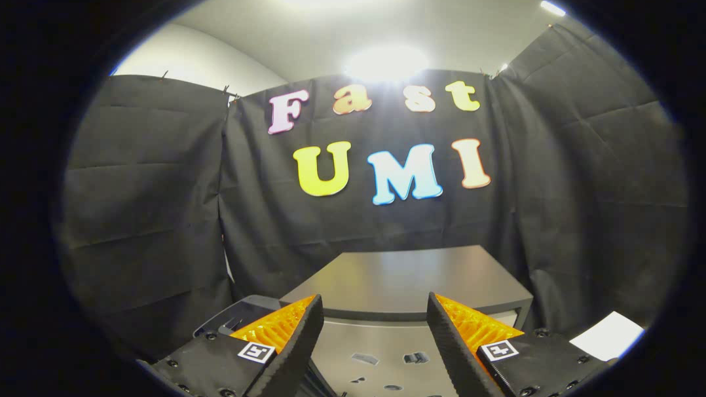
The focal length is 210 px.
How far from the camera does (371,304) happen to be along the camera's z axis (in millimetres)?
276

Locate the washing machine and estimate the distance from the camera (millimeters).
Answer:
(406,285), 324 millimeters

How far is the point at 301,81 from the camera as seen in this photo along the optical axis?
1230 mm

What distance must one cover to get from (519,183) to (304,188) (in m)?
1.14

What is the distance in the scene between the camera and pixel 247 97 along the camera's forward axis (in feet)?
4.16

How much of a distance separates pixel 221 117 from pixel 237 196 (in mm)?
697

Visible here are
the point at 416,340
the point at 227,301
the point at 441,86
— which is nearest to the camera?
the point at 416,340

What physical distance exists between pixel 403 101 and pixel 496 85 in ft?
2.17

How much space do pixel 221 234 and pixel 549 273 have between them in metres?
1.70

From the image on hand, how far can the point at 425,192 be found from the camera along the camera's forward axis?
40.34 inches

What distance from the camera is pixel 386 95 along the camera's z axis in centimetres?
113.1

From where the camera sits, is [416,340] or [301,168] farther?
[301,168]

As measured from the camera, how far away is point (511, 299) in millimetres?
190

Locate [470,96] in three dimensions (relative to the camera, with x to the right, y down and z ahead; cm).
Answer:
(70.0, -75.7, 105.4)

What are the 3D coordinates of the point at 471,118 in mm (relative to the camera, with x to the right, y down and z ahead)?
(652, -543, 1016)

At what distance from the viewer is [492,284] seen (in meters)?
0.25

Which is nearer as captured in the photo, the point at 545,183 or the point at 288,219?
the point at 545,183

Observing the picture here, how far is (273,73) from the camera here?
2.34 meters

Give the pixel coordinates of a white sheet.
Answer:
(608, 335)
